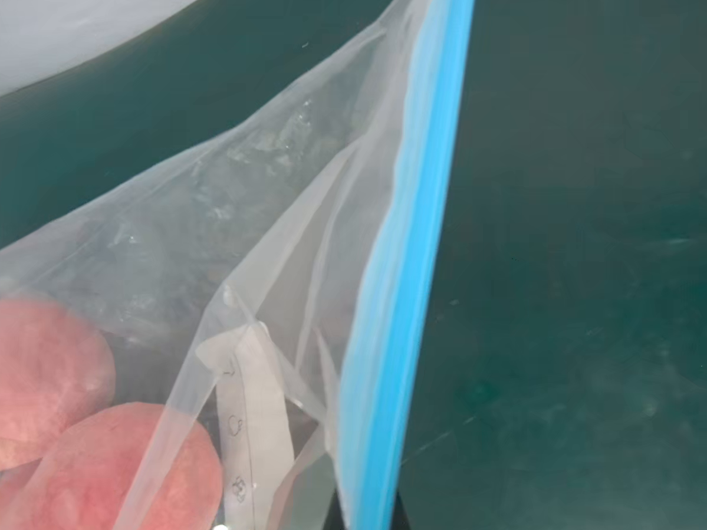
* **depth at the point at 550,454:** 6 inches.
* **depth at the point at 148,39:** 10 inches.
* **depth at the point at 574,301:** 6 inches.
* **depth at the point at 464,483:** 6 inches.
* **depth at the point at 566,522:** 5 inches.
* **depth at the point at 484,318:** 6 inches.
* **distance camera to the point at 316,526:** 7 inches.
